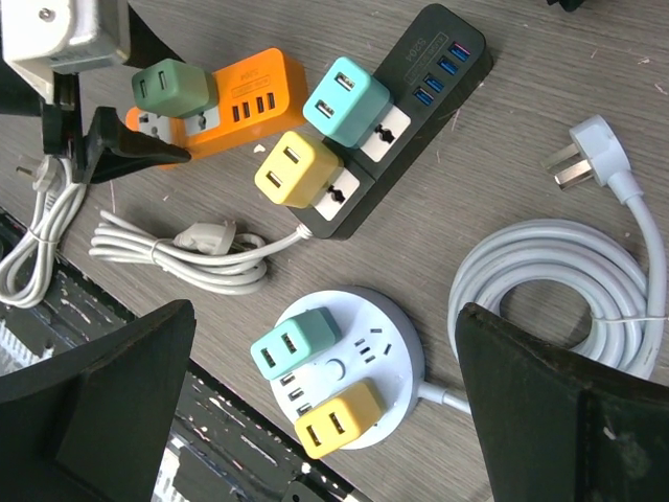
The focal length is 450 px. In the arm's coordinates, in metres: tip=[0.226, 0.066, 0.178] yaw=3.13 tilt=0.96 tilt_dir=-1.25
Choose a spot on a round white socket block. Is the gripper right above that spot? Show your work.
Round white socket block: pixel (376, 352)
Where the gripper would land: (429, 287)
Offset right in the image ≈ -0.029 m
Offset up in the image ≈ -0.041 m
Image right, in the arm's axes = (cos(yaw), sin(yaw)) = (cos(3.13), sin(3.13)) = (-1.000, 0.012)
Image up, in the arm's axes = (-sin(yaw), cos(yaw)) = (-0.012, -1.000)
Move = offset right × image right + offset up × image up = -0.029 × (-1.000, 0.012) + (-0.041) × (-0.012, -1.000) = (0.029, 0.041) m
New position = tip + move = (0.226, 0.066) + (0.029, 0.041) = (0.255, 0.107) m
Distance to move = √(0.029² + 0.041²) = 0.050 m
Lined up (within 0.02 m)? 0.050 ≥ 0.02, so no
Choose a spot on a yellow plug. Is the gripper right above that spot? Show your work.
Yellow plug: pixel (337, 423)
Where the gripper would land: (429, 287)
Offset right in the image ≈ -0.038 m
Offset up in the image ≈ -0.074 m
Image right, in the arm's axes = (cos(yaw), sin(yaw)) = (cos(3.13), sin(3.13)) = (-1.000, 0.012)
Image up, in the arm's axes = (-sin(yaw), cos(yaw)) = (-0.012, -1.000)
Move = offset right × image right + offset up × image up = -0.038 × (-1.000, 0.012) + (-0.074) × (-0.012, -1.000) = (0.039, 0.074) m
New position = tip + move = (0.226, 0.066) + (0.039, 0.074) = (0.265, 0.140) m
Distance to move = √(0.039² + 0.074²) = 0.084 m
Lined up (within 0.02 m)? 0.084 ≥ 0.02, so no
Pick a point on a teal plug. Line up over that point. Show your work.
Teal plug: pixel (303, 335)
Where the gripper would land: (429, 287)
Offset right in the image ≈ -0.058 m
Offset up in the image ≈ -0.026 m
Image right, in the arm's axes = (cos(yaw), sin(yaw)) = (cos(3.13), sin(3.13)) = (-1.000, 0.012)
Image up, in the arm's axes = (-sin(yaw), cos(yaw)) = (-0.012, -1.000)
Move = offset right × image right + offset up × image up = -0.058 × (-1.000, 0.012) + (-0.026) × (-0.012, -1.000) = (0.058, 0.025) m
New position = tip + move = (0.226, 0.066) + (0.058, 0.025) = (0.284, 0.091) m
Distance to move = √(0.058² + 0.025²) = 0.063 m
Lined up already (within 0.02 m)? 0.063 ≥ 0.02, so no
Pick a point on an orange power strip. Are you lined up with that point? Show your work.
Orange power strip: pixel (262, 84)
Where the gripper would land: (429, 287)
Offset right in the image ≈ -0.111 m
Offset up in the image ≈ 0.143 m
Image right, in the arm's axes = (cos(yaw), sin(yaw)) = (cos(3.13), sin(3.13)) = (-1.000, 0.012)
Image up, in the arm's axes = (-sin(yaw), cos(yaw)) = (-0.012, -1.000)
Move = offset right × image right + offset up × image up = -0.111 × (-1.000, 0.012) + 0.143 × (-0.012, -1.000) = (0.109, -0.144) m
New position = tip + move = (0.226, 0.066) + (0.109, -0.144) = (0.335, -0.078) m
Distance to move = √(0.109² + (-0.144)²) = 0.181 m
Lined up (within 0.02 m)? 0.181 ≥ 0.02, so no
